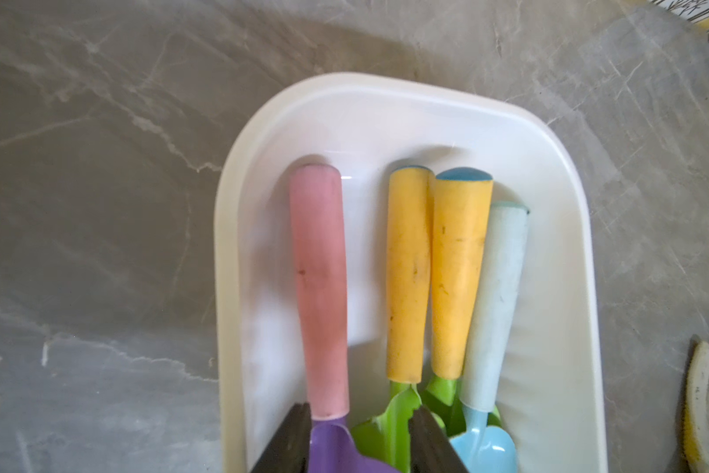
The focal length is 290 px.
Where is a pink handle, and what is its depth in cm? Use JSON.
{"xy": [315, 180], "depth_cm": 13.0}
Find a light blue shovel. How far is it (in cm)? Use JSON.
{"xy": [485, 447], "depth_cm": 16.2}
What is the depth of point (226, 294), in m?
0.078
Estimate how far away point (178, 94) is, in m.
0.135
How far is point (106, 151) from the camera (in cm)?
12.4
